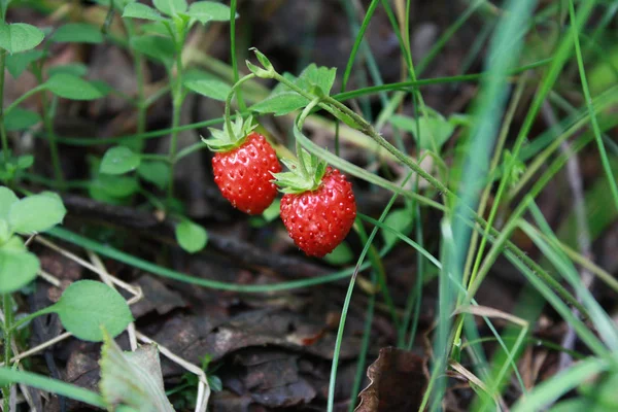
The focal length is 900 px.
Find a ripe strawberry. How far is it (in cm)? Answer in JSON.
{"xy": [316, 205], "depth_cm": 15.5}
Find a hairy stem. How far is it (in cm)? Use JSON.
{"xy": [435, 182], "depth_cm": 15.2}
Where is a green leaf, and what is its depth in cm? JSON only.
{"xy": [293, 98], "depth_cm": 15.7}
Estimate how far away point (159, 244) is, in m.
0.209
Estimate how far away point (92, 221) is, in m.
0.201
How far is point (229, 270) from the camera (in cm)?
21.0
